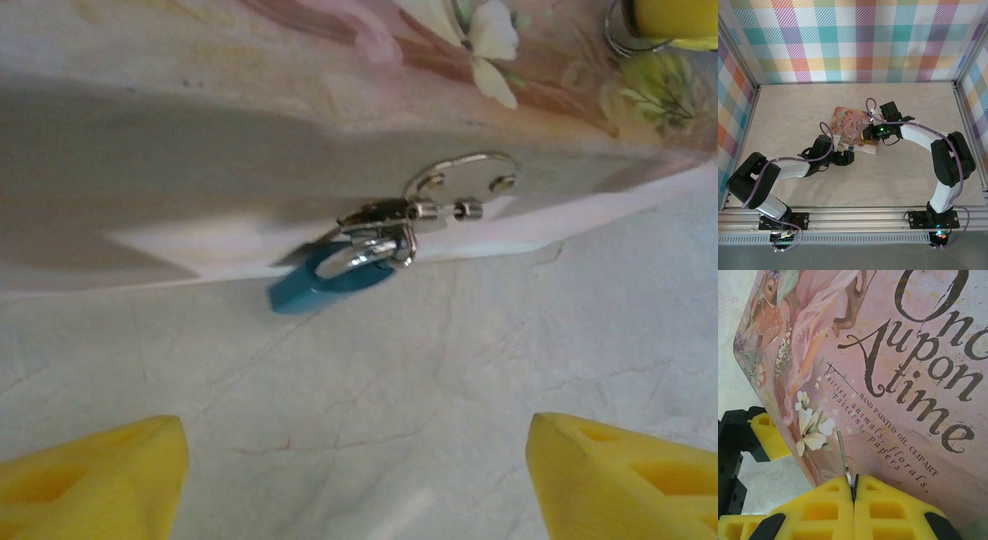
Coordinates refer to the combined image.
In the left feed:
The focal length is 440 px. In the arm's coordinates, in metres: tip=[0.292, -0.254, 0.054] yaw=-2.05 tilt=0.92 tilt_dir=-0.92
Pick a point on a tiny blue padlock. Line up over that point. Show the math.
Tiny blue padlock: pixel (306, 288)
Going straight down, the gripper lands at: (292, 437)
Gap right in the picture ≈ -0.011 m, after correcting for the viewing angle (in raw pixels, the point is right of the landing spot)
Gap up in the picture ≈ 0.032 m
Picture right, in the arm's axes = (cos(yaw), sin(yaw)) = (cos(-2.05), sin(-2.05)) = (-0.461, -0.887)
Picture up, in the arm's axes = (-sin(yaw), cos(yaw)) = (0.887, -0.461)
Move = gap right · picture right + gap up · picture up = -0.011 · (-0.461, -0.887) + 0.032 · (0.887, -0.461) = (0.033, -0.005) m
Target = tip + move = (0.292, -0.254) + (0.033, -0.005) = (0.325, -0.259) m
Length of the move = √(0.033² + (-0.005)²) = 0.033 m
Lined up before moving (within 0.02 m)? 0.033 ≥ 0.02, so no
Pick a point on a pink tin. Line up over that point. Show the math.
Pink tin: pixel (202, 169)
Going straight down, the gripper lands at: (292, 437)
Gap right in the picture ≈ -0.043 m
Gap up in the picture ≈ 0.032 m
Picture right, in the arm's axes = (cos(yaw), sin(yaw)) = (cos(-2.05), sin(-2.05)) = (-0.461, -0.887)
Picture up, in the arm's axes = (-sin(yaw), cos(yaw)) = (0.887, -0.461)
Move = gap right · picture right + gap up · picture up = -0.043 · (-0.461, -0.887) + 0.032 · (0.887, -0.461) = (0.048, 0.023) m
Target = tip + move = (0.292, -0.254) + (0.048, 0.023) = (0.340, -0.231) m
Length of the move = √(0.048² + 0.023²) = 0.053 m
Lined up before moving (within 0.02 m)? 0.053 ≥ 0.02, so no
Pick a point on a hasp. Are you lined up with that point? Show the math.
Hasp: pixel (454, 193)
Going straight down, the gripper lands at: (292, 437)
Gap right in the picture ≈ -0.002 m
Gap up in the picture ≈ 0.040 m
Picture right, in the arm's axes = (cos(yaw), sin(yaw)) = (cos(-2.05), sin(-2.05)) = (-0.461, -0.887)
Picture up, in the arm's axes = (-sin(yaw), cos(yaw)) = (0.887, -0.461)
Move = gap right · picture right + gap up · picture up = -0.002 · (-0.461, -0.887) + 0.040 · (0.887, -0.461) = (0.036, -0.017) m
Target = tip + move = (0.292, -0.254) + (0.036, -0.017) = (0.328, -0.271) m
Length of the move = √(0.036² + (-0.017)²) = 0.040 m
Lined up (within 0.02 m)? 0.040 ≥ 0.02, so no
